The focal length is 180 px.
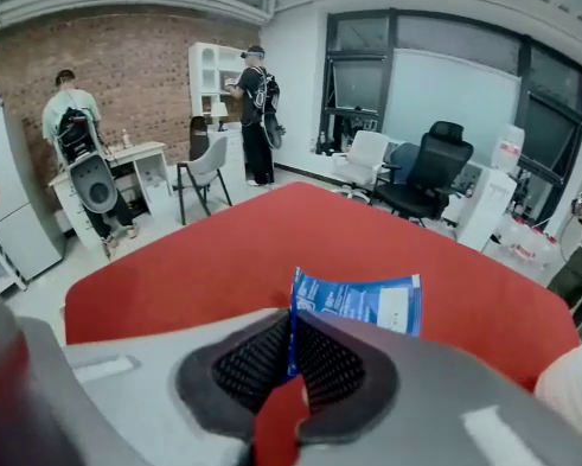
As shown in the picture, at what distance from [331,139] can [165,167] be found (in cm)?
238.9

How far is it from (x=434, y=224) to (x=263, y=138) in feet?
7.626

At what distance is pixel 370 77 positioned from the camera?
182.0cm

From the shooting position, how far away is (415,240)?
1.045 feet

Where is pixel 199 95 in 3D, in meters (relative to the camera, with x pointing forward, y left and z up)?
(1.725, 1.144, 1.699)

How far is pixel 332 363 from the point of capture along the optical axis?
0.271 feet

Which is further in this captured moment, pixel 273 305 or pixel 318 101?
pixel 318 101

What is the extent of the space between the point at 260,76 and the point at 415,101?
190.2 cm

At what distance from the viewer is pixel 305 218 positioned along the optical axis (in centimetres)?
36.3

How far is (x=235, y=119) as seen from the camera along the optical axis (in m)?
2.417

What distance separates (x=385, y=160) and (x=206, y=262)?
225.7 centimetres

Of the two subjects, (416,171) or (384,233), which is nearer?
(384,233)

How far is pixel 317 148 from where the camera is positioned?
103.26 inches

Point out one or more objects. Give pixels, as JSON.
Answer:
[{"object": "wrapper", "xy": [364, 302]}]

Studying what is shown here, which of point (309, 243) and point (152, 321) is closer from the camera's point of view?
point (152, 321)

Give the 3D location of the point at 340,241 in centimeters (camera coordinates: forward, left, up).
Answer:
(30.8, -8.8, -1.5)

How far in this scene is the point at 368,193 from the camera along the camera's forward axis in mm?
2162

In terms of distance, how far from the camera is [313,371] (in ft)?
0.295
